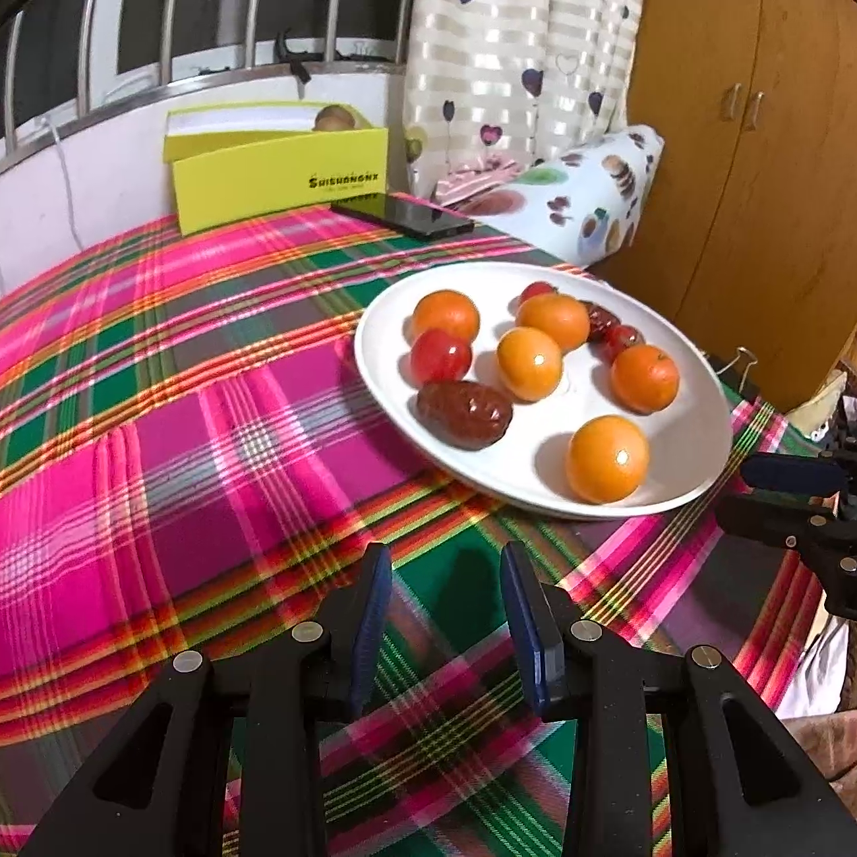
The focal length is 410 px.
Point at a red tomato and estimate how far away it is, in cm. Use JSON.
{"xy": [439, 355], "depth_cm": 17.6}
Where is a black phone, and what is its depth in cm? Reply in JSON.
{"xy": [417, 221], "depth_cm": 35.1}
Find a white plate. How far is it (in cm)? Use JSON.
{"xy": [523, 468], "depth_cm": 16.4}
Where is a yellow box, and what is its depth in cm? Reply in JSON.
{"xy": [231, 174], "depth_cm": 33.2}
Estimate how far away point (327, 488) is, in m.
0.155
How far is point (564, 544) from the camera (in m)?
0.147
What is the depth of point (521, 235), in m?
0.454
